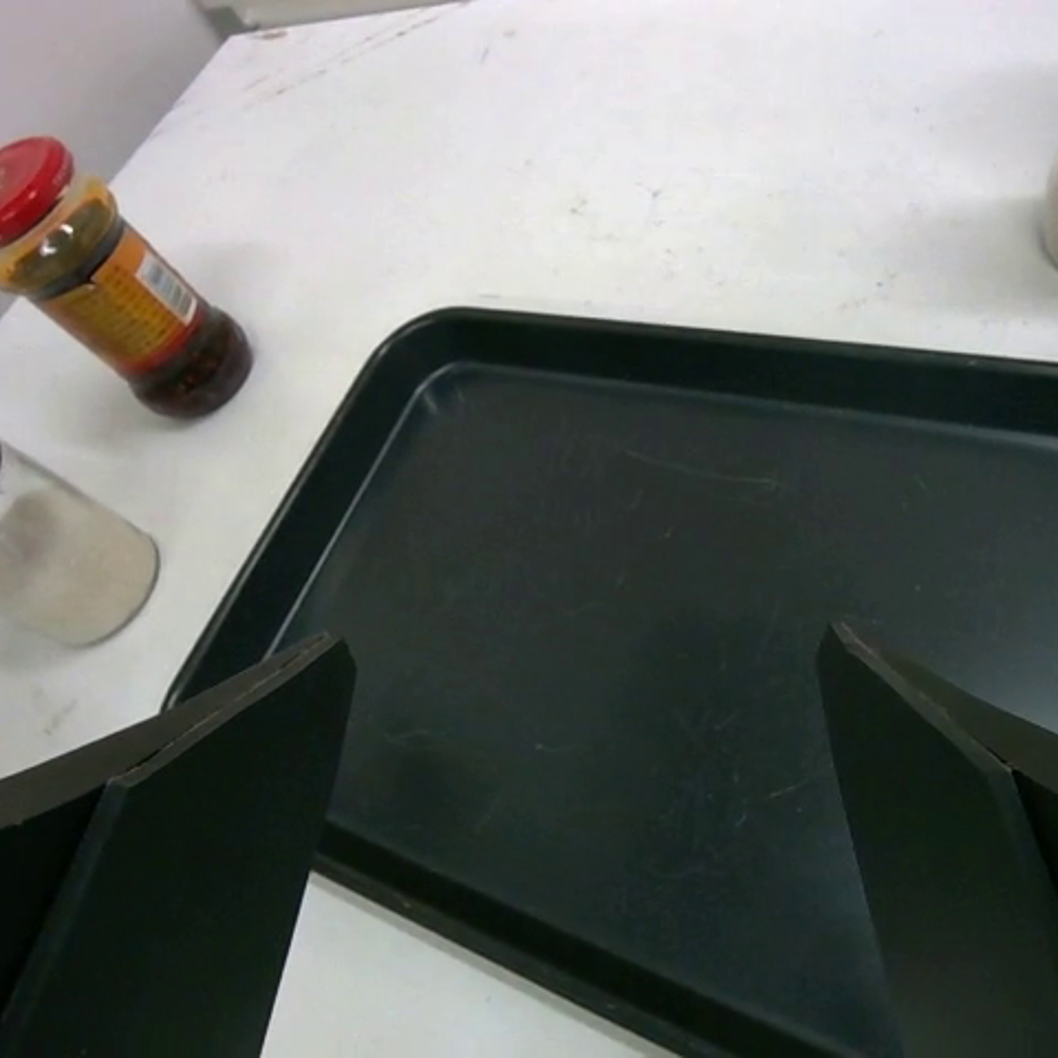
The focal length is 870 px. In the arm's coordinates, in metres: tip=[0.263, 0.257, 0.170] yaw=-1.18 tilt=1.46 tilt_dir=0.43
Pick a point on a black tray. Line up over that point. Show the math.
Black tray: at (580, 538)
Spot straight below the gripper: (757, 853)
Offset right in the picture ≈ -0.058 m
Offset up in the picture ≈ 0.125 m
Picture right, in the arm's axes = (cos(yaw), sin(yaw)) = (cos(-1.18), sin(-1.18)) = (0.381, -0.925)
Picture up, in the arm's axes = (-sin(yaw), cos(yaw)) = (0.925, 0.381)
Move = offset right * picture right + offset up * picture up = -0.058 * (0.381, -0.925) + 0.125 * (0.925, 0.381) = (0.094, 0.101) m
New position = tip + move = (0.263, 0.257) + (0.094, 0.101) = (0.357, 0.358) m
Distance to move = sqrt(0.094^2 + 0.101^2) = 0.138 m
Lined up already (within 0.02 m)? 0.138 >= 0.02, so no
